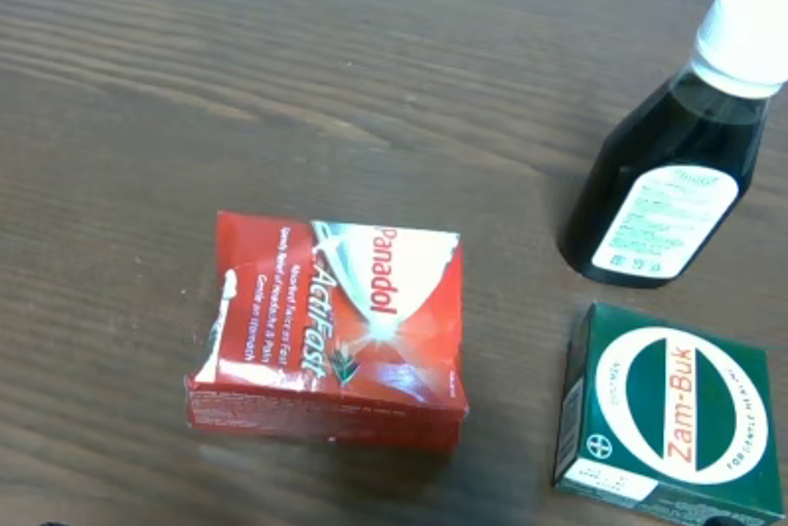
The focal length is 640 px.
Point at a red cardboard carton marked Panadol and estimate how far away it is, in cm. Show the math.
Position in the image: (326, 335)
Edge pixels: (214, 320), (460, 343)
Size in pixels = sqrt((460 - 214)^2 + (343 - 320)^2) = 247 px
Actual size: about 7.6 cm
Distance from the camera = focal length * actual size / size in pixels = 640 * 7.6 / 247 = 19.7 cm
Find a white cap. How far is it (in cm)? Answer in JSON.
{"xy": [759, 36], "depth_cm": 17.9}
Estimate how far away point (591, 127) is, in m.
0.317
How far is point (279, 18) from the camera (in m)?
0.343
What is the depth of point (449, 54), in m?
0.340
